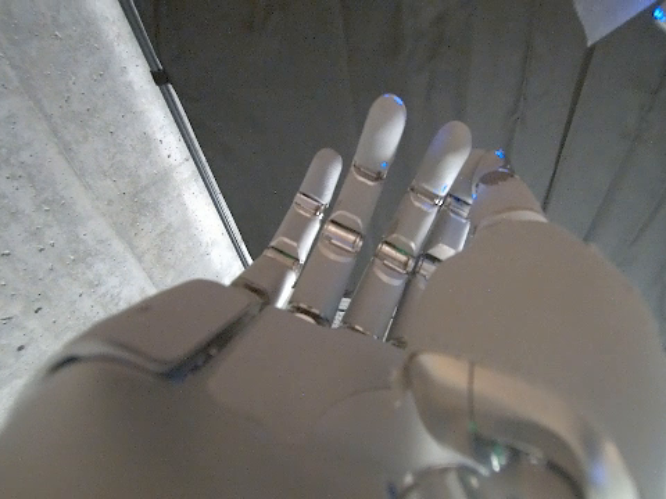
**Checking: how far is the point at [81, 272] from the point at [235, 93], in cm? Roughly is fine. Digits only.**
41

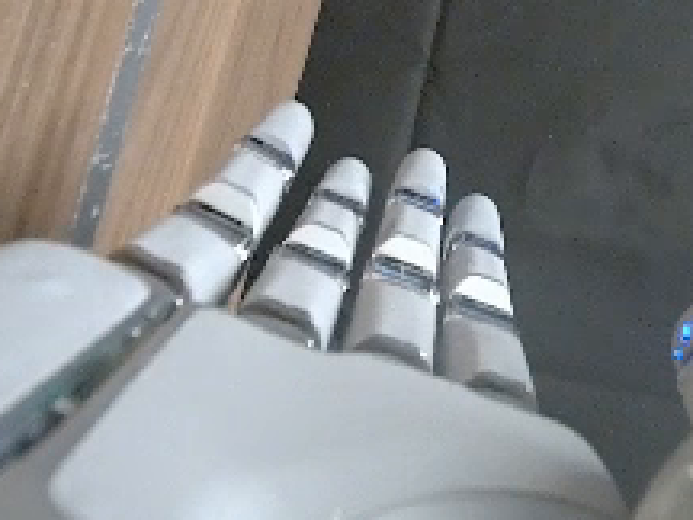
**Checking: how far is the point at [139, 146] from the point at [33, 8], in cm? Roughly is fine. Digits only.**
9

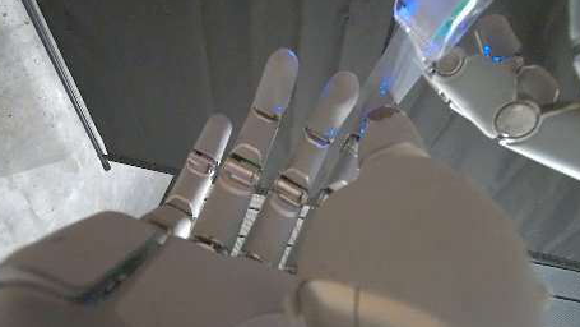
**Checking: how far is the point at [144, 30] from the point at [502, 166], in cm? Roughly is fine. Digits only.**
87

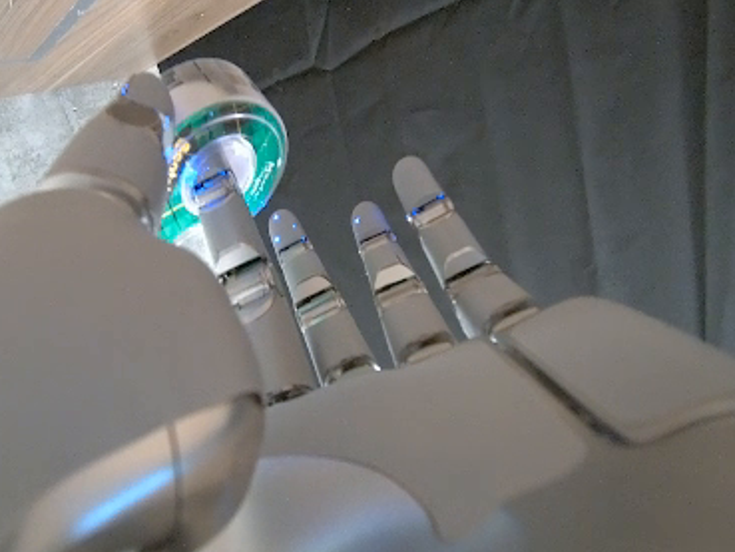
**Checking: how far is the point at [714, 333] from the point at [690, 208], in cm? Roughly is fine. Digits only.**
11

